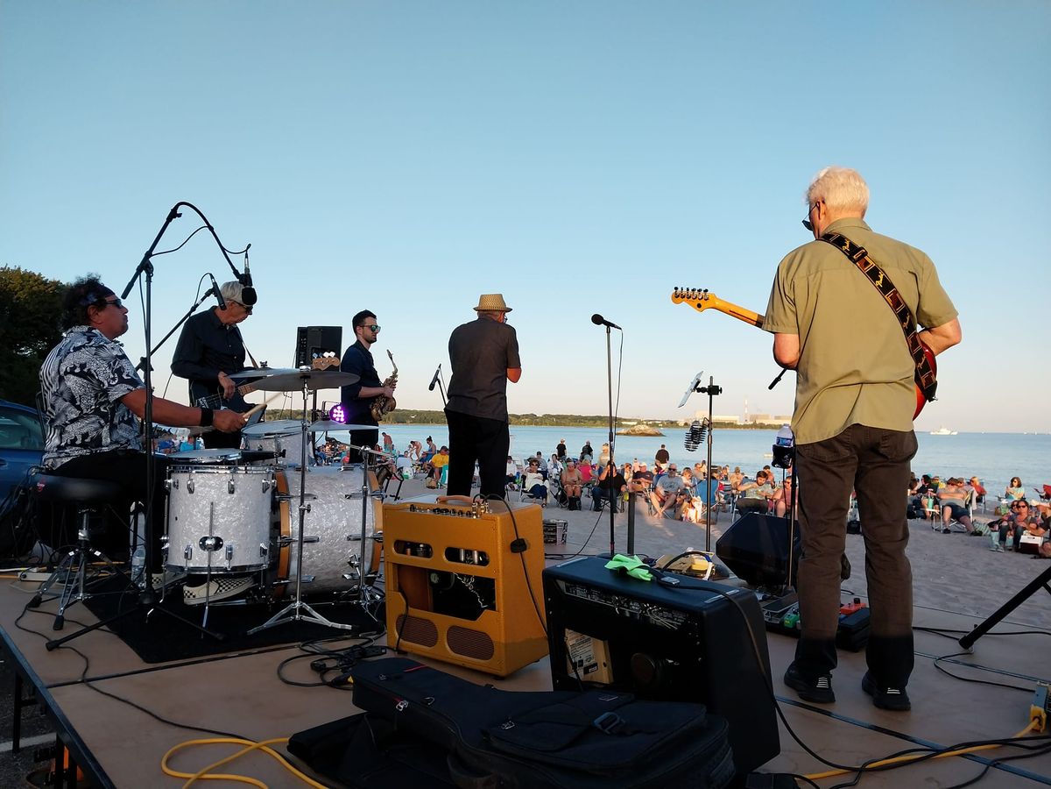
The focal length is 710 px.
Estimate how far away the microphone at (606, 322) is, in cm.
529.3
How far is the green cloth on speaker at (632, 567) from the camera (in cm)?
226.2
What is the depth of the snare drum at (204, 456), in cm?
355.3
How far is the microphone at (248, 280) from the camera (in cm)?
408.6
